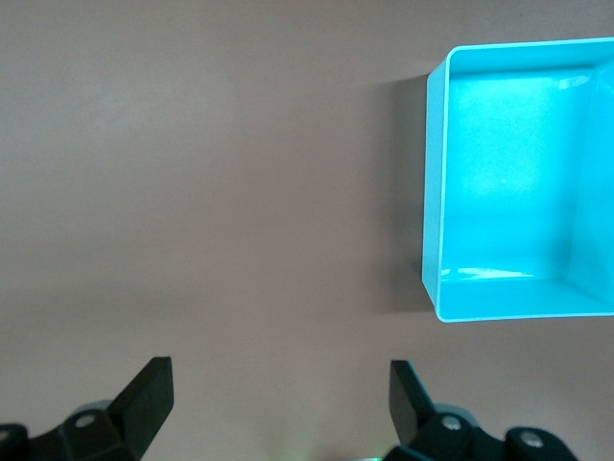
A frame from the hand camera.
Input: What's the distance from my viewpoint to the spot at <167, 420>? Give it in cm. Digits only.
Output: 56.0
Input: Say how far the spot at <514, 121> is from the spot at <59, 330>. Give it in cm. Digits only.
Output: 66.4
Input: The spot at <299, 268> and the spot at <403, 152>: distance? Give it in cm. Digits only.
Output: 19.7
